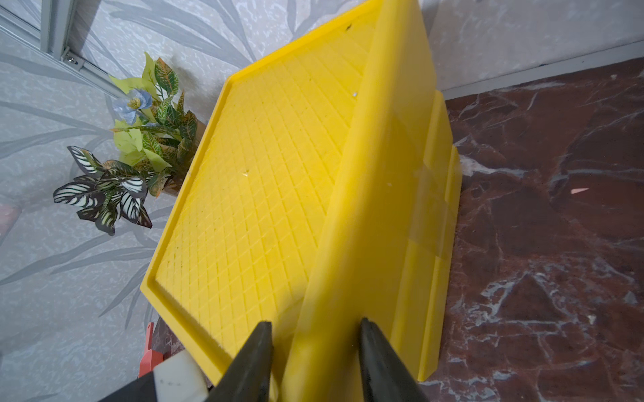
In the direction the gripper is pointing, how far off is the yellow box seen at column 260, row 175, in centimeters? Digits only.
8.2

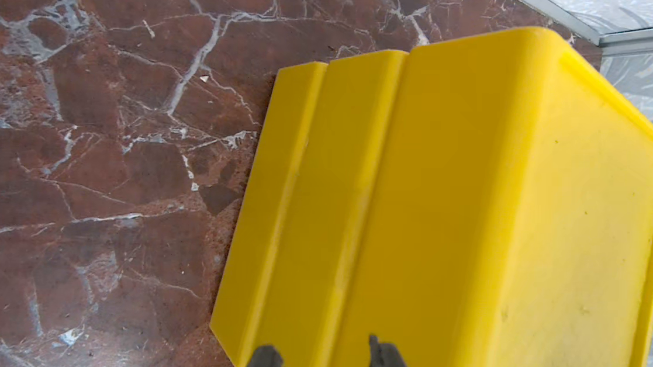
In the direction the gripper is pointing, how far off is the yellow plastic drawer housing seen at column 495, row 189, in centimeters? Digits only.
6.0

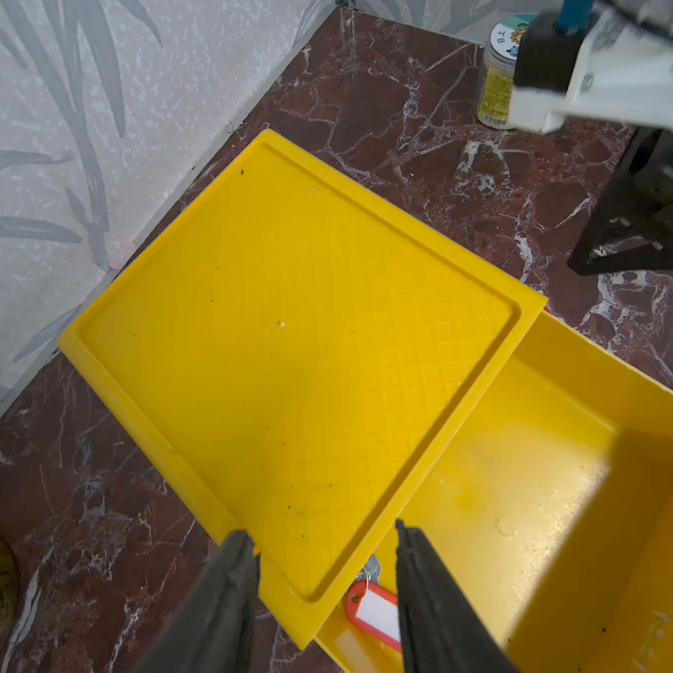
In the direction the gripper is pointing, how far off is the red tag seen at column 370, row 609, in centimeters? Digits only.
6.0

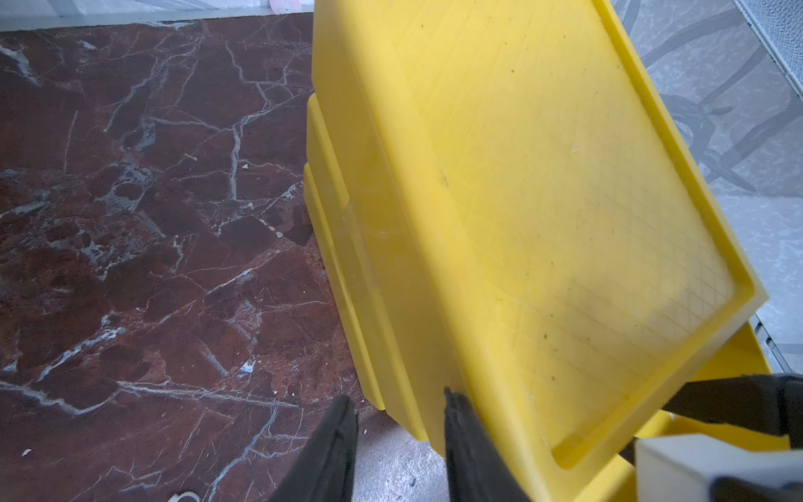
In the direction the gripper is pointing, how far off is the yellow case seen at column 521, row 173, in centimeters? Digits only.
5.6

